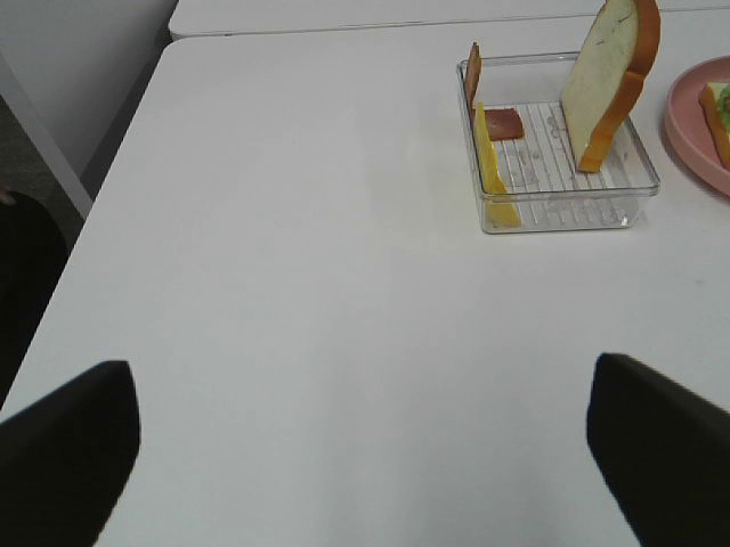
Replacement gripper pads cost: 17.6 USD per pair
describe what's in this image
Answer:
A wrist-camera view of a white tabletop with a clear-sided container of toy-like food pieces, including a bread slice, near the top right, a partly visible plate at the right edge, and two dark gripper fingers at the bottom.
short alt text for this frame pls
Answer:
Gripper over table with sandwich ingredients
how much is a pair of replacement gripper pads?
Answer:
17.6 USD
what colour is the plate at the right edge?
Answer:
Pinkish red
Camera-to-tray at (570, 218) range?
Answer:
The tray at (570, 218) sits about 45.3cm away.
